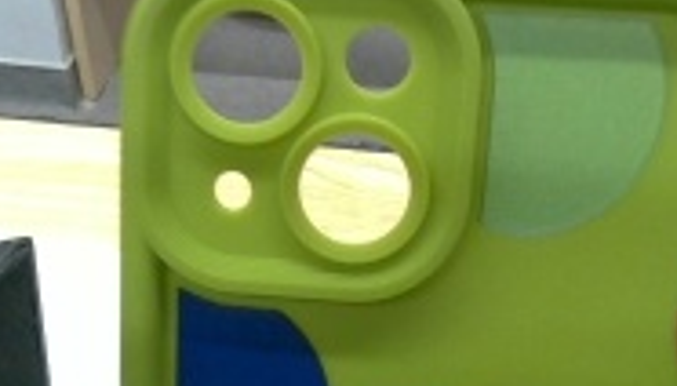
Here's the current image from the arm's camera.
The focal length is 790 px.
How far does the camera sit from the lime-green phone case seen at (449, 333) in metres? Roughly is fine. 0.09 m.
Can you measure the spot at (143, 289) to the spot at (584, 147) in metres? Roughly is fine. 0.05 m.
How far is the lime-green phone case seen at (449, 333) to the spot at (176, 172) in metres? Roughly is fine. 0.03 m.
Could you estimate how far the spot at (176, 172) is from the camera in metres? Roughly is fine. 0.09 m.
